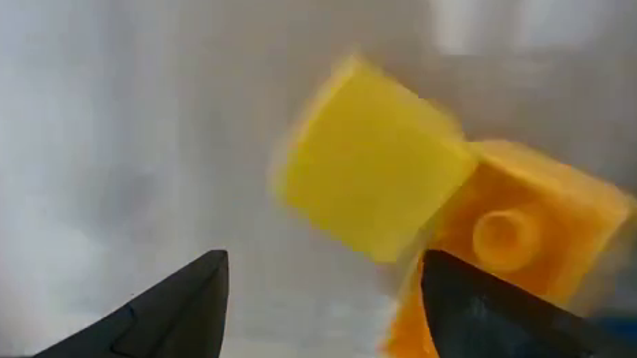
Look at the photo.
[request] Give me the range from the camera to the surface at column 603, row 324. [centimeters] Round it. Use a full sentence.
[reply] The camera sees the surface at column 603, row 324 at a depth of 13 cm.
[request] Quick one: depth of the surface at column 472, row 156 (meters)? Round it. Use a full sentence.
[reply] From where the picture was taken, the surface at column 472, row 156 is about 0.09 m away.
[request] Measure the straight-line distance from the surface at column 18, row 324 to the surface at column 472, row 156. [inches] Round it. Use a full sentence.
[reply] The real-world distance between the surface at column 18, row 324 and the surface at column 472, row 156 is approximately 7 in.
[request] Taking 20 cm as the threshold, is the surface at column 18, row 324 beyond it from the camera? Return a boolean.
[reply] False
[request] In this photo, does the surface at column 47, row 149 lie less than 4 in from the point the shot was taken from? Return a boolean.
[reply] False
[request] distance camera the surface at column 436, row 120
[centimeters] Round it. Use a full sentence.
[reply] The distance from the camera to the surface at column 436, row 120 is 10 cm.
